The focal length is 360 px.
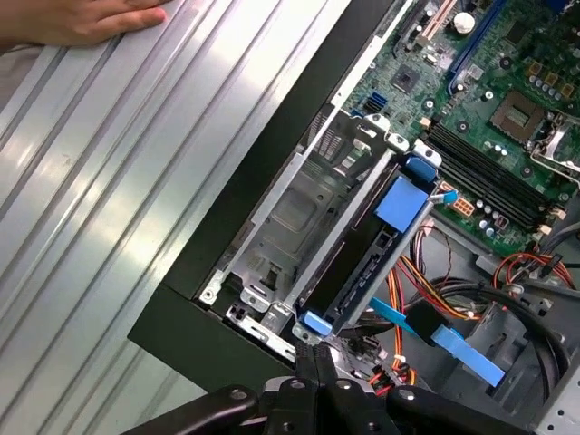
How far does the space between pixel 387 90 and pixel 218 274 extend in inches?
10.00

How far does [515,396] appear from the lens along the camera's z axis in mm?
313

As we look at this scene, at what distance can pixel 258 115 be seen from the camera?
0.362 metres

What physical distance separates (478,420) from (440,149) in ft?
0.933

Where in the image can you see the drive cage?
(299, 207)

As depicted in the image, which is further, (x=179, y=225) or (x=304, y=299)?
(x=179, y=225)

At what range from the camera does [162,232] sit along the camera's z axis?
363 millimetres

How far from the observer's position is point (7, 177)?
360 millimetres

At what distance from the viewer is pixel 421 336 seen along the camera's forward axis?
15.6 centimetres

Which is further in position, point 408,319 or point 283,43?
point 283,43

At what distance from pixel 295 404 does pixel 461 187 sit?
0.307 m

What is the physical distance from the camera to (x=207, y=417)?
9.4cm

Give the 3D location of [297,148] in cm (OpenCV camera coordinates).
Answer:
(0.4, -4.0, 19.3)

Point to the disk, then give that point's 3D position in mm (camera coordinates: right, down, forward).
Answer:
[359, 264], at (40, 24, 208)

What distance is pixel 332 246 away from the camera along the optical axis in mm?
208

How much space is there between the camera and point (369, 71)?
13.50 inches

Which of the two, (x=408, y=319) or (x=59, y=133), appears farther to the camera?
(x=59, y=133)

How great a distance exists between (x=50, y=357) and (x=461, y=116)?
1.569 feet

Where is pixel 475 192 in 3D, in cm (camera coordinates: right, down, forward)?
(17.5, -2.8, 33.7)
